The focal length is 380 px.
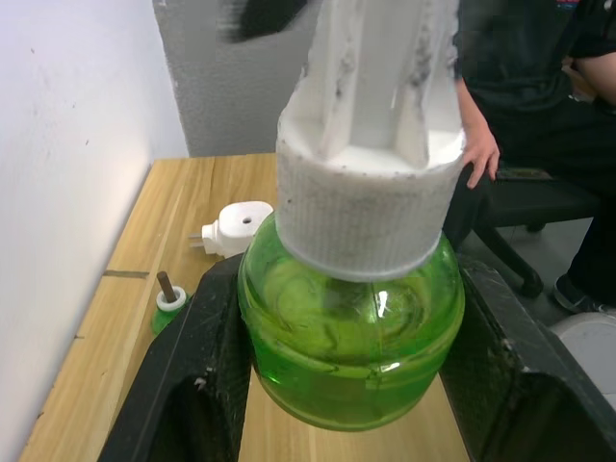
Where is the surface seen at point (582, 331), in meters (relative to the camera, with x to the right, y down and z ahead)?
(0.227, 0.085, 0.309)

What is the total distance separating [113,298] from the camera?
0.343 m

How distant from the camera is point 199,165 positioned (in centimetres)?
50.9

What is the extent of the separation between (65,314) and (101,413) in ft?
0.318

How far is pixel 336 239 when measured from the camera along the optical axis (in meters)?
0.055

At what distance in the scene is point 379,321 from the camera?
0.060 m

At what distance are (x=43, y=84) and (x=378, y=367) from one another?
36.6 centimetres

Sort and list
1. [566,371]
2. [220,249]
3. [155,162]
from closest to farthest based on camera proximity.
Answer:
1. [566,371]
2. [220,249]
3. [155,162]

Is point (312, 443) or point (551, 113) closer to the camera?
point (312, 443)

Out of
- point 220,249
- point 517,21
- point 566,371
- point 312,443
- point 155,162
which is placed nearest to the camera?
point 566,371

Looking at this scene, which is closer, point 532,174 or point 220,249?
point 220,249

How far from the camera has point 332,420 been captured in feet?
0.228

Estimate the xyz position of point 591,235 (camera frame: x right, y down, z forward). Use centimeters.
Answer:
(66.0, 1.5, 87.1)

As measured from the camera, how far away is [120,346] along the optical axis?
304 millimetres

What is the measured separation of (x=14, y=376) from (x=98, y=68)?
1.017 feet

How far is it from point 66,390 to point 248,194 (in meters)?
0.259

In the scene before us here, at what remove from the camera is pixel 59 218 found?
315 mm

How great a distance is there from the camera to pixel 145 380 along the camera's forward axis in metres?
0.056

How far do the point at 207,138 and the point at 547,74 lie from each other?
75.9cm

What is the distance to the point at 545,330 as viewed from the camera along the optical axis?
2.41 inches

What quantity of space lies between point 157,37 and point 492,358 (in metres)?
0.675

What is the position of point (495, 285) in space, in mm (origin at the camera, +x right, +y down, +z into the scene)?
(34, 10, 69)

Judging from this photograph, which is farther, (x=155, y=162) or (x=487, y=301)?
(x=155, y=162)
